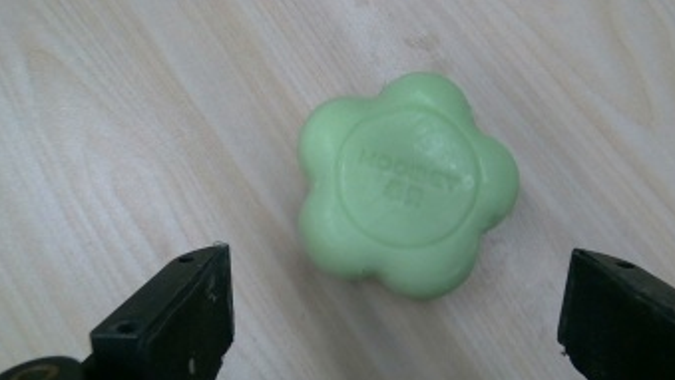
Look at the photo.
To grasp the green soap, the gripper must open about six centimetres.
